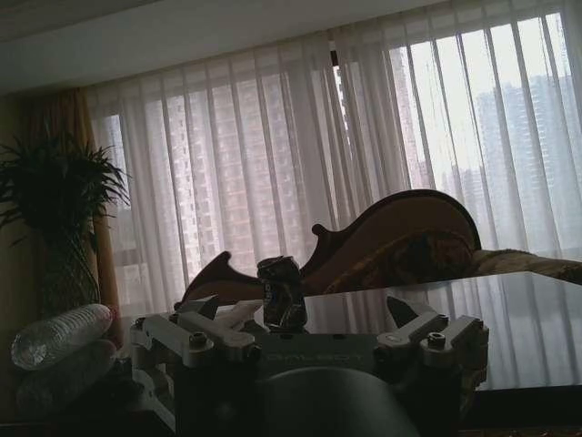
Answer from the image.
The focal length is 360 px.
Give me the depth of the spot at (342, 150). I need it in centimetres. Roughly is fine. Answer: Around 254 centimeters.
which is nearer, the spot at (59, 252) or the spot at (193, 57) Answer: The spot at (59, 252) is the nearer one.
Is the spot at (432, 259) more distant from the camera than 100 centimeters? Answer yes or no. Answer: yes
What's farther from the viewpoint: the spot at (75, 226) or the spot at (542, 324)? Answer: The spot at (75, 226), I'd say.
